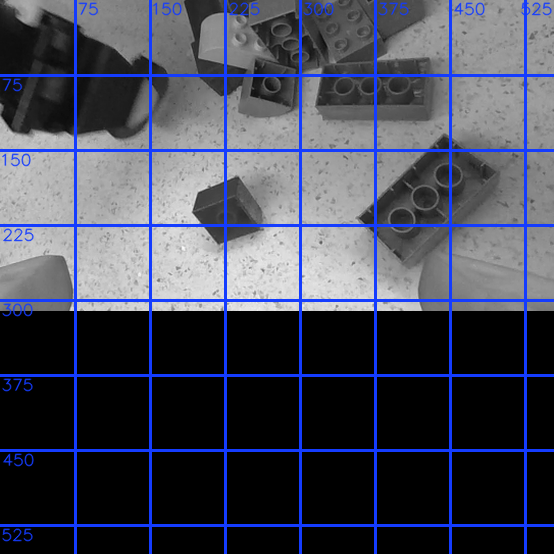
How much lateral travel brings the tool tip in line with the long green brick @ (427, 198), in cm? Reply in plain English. About 9.6 cm right, I think.
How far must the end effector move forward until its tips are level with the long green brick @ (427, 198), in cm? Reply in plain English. Approx. 10.1 cm.
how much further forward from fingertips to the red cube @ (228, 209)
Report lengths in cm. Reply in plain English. Around 12.8 cm to go.
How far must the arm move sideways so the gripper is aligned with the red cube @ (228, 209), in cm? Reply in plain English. About 0.8 cm left.
